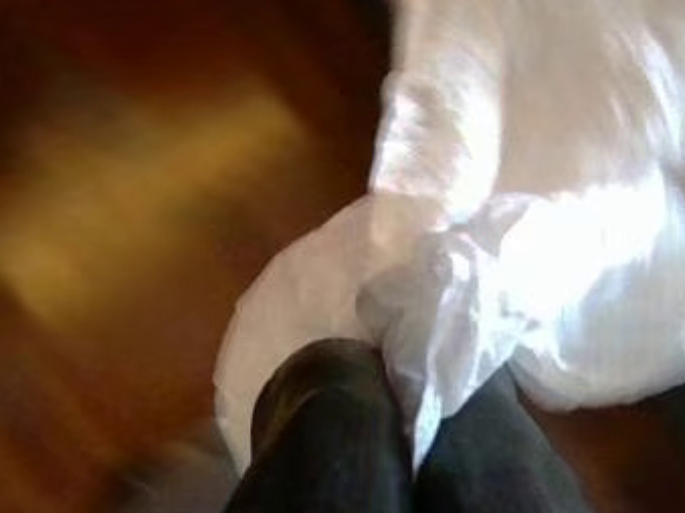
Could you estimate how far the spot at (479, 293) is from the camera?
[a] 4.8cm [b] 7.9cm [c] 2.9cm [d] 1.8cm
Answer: b
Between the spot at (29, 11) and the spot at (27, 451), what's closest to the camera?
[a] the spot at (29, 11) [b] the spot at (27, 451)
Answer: b
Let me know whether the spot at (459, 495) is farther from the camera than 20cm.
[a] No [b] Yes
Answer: a
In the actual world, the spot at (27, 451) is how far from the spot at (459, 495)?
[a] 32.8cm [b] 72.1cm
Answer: b
